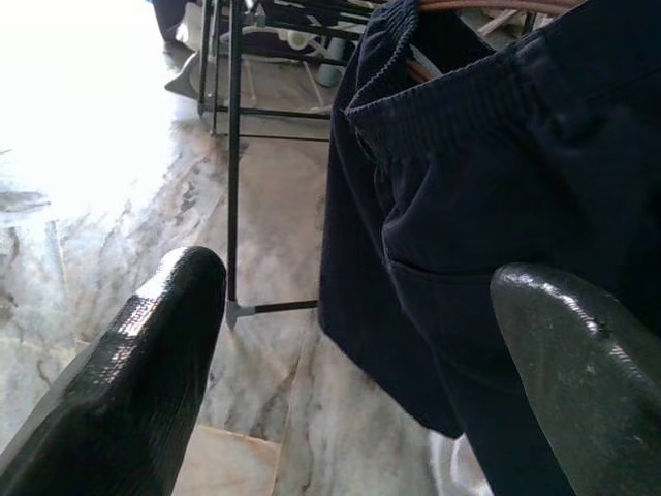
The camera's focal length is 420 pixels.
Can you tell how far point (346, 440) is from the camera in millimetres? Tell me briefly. 750 millimeters or so.
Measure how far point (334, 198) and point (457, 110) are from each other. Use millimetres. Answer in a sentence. It's about 166 millimeters.
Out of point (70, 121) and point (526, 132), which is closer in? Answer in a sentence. It looks like point (526, 132) is nearer.
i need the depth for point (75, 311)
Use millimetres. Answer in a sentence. I'd estimate 774 millimeters.
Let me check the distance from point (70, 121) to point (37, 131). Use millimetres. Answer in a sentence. It comes to 86 millimeters.
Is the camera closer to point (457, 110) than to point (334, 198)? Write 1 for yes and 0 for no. 1
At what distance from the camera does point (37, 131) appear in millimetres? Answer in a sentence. It's roughly 1055 millimeters from the lens.
